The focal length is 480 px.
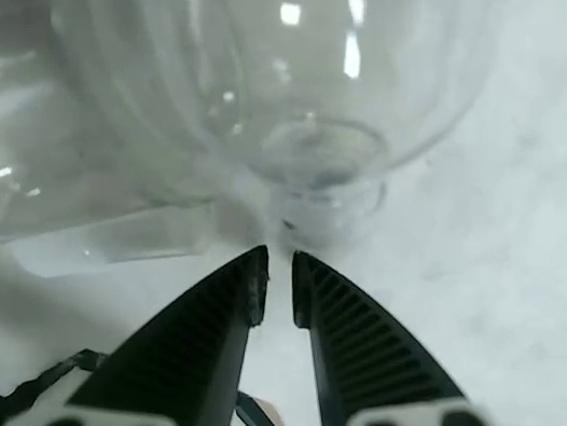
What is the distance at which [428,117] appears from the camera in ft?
0.298

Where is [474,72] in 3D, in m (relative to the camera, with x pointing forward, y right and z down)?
(0.084, 0.033, -0.025)

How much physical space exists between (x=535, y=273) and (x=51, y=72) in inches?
4.52

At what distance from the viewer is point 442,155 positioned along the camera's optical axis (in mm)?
96

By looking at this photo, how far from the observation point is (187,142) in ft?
0.356

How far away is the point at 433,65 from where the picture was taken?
85mm

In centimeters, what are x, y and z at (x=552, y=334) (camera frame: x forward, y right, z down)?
(12.2, 6.9, 3.1)

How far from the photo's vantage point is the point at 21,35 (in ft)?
0.325

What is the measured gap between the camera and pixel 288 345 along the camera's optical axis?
15.6 cm

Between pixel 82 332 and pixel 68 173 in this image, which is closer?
pixel 68 173

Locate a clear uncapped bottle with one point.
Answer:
[307, 85]

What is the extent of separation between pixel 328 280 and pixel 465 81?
0.054 metres

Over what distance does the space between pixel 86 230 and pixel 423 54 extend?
96 mm

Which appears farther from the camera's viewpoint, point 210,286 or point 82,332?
point 82,332

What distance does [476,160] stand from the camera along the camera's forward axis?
95 millimetres

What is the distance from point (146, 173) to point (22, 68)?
33 millimetres

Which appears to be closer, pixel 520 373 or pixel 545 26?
pixel 545 26

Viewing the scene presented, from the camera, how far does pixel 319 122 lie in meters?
0.096
